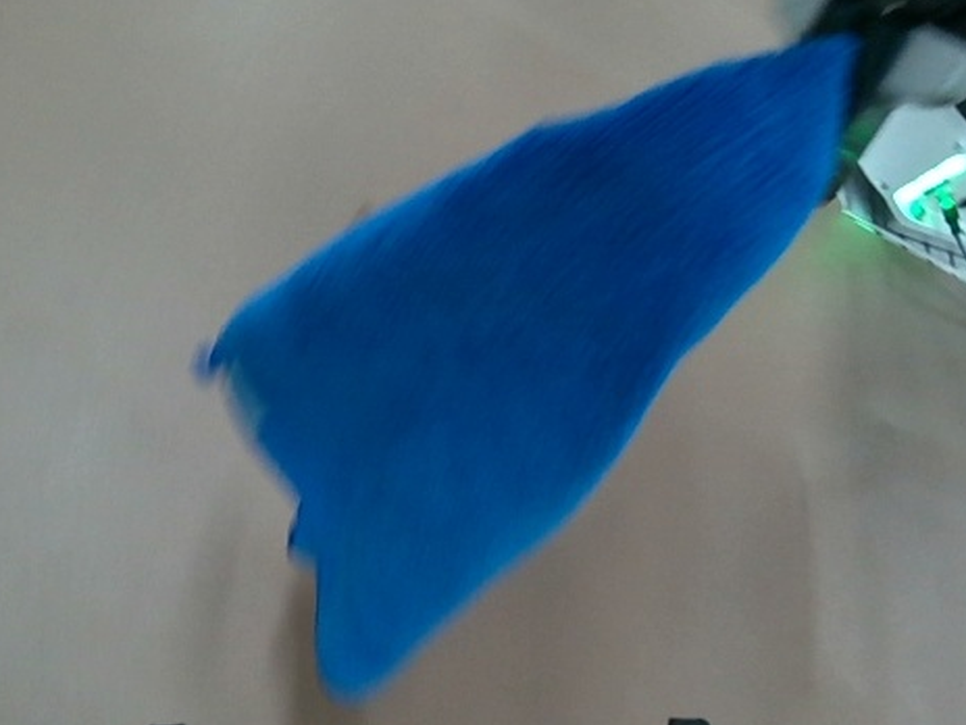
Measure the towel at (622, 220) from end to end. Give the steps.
Actual span: about 21.1 cm
Endpoints: (298, 507), (829, 38)
Apparent span = sqrt((829 - 298)^2 + (507 - 38)^2) = 708 px
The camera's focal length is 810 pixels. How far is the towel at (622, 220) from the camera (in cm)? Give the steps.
Distance from the camera = focal length * actual span / apparent span = 810 * 21.1 / 708 = 24.1 cm
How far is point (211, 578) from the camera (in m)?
0.45
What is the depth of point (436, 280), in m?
0.24
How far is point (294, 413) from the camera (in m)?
0.26
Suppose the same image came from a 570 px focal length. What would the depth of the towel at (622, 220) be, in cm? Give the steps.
Distance from the camera = focal length * actual span / apparent span = 570 * 21.1 / 708 = 17.0 cm
